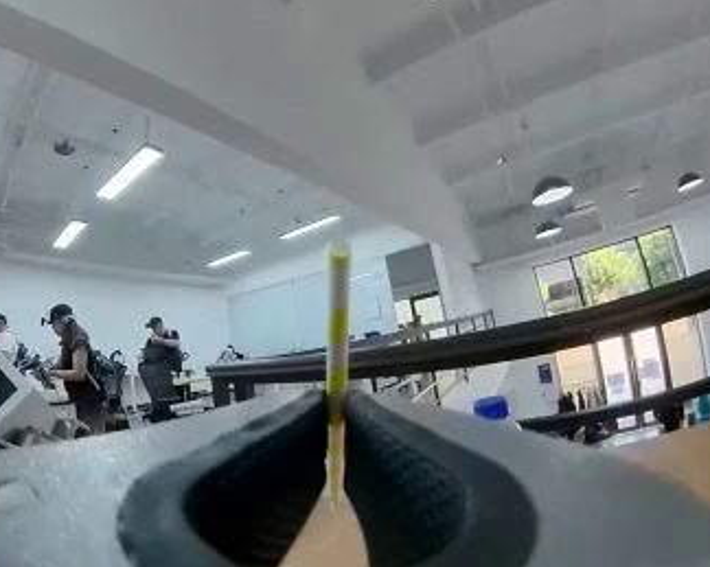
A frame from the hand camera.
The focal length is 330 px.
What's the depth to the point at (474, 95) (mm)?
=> about 3646 millimeters
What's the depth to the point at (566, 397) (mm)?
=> about 5725 millimeters
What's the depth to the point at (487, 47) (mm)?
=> about 2912 millimeters
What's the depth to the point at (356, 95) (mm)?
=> about 2840 millimeters
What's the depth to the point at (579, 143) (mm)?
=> about 4411 millimeters
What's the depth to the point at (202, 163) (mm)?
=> about 3911 millimeters
